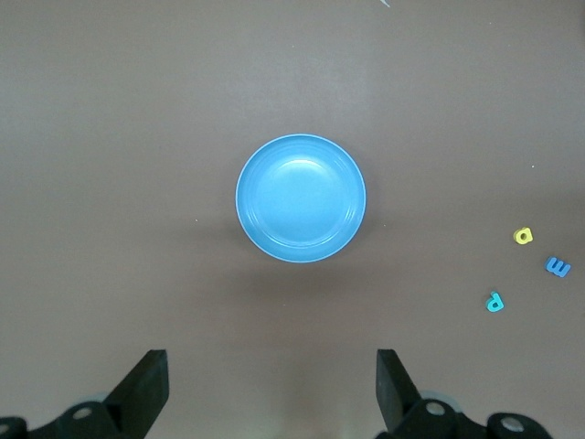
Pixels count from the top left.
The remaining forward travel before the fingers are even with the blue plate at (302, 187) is 0.397 meters.
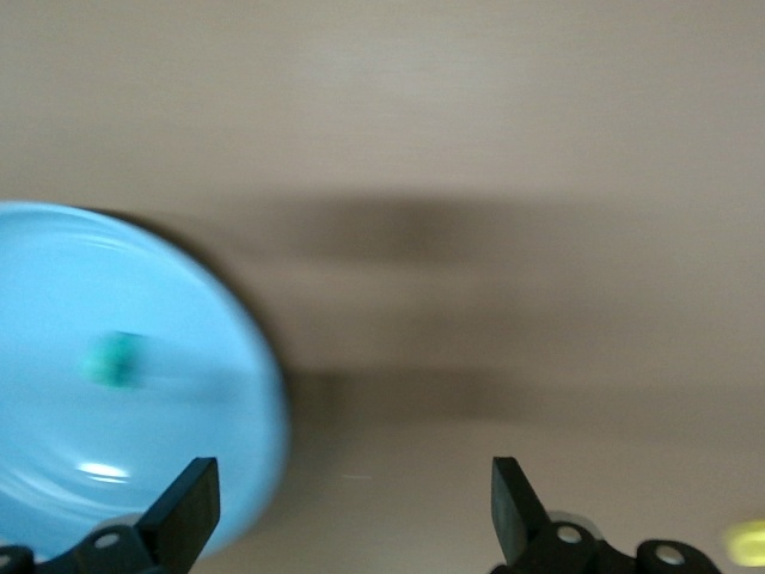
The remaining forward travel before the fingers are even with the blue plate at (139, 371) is 0.072 meters.
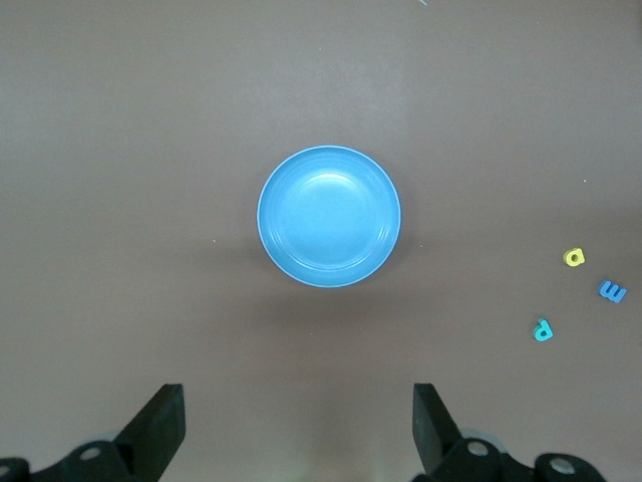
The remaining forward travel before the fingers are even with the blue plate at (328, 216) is 0.397 meters.
